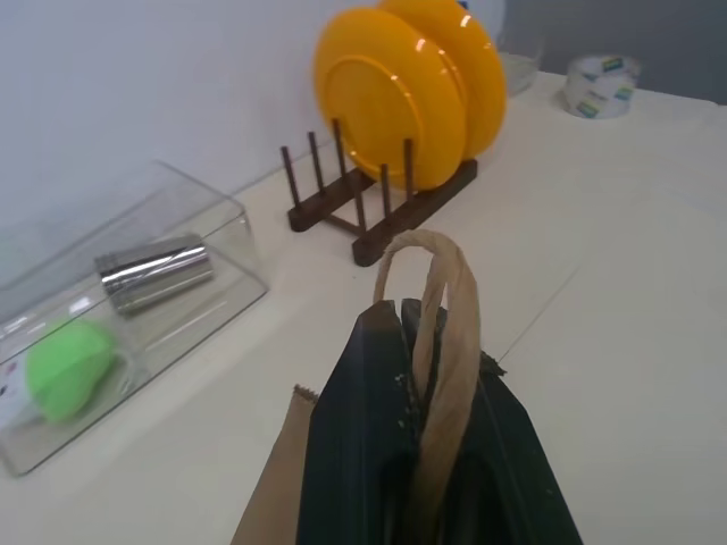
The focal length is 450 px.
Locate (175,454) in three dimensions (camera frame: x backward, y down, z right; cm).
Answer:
(-31.9, 12.8, -13.6)

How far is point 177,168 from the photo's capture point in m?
0.509

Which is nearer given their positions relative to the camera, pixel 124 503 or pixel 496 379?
pixel 496 379

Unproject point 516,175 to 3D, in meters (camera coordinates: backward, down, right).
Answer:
(-0.538, -0.120, 0.180)

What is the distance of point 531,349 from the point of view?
0.353 m

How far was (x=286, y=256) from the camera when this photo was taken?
466 mm

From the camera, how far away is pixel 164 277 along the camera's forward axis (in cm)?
41.1

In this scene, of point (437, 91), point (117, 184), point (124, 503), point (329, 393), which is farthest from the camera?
point (117, 184)

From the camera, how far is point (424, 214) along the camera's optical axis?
1.575 ft

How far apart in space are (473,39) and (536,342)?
272 mm

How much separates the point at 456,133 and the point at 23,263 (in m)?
0.426

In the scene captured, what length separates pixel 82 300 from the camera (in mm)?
449

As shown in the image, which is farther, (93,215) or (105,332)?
(93,215)

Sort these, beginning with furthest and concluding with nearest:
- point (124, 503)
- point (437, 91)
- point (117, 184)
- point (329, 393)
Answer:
point (117, 184)
point (437, 91)
point (124, 503)
point (329, 393)

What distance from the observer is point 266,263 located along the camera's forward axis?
1.508 ft

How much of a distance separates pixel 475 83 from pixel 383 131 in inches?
3.79

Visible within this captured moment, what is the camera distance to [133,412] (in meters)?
0.347

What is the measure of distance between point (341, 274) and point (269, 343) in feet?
0.327

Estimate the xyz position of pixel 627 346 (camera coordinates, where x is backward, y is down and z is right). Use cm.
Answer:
(-34.5, 5.5, 20.1)

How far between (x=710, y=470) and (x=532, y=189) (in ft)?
1.064

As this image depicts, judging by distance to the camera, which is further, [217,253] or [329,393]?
[217,253]

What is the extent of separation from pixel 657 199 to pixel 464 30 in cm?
27.3

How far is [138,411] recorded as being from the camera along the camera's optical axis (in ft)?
1.141
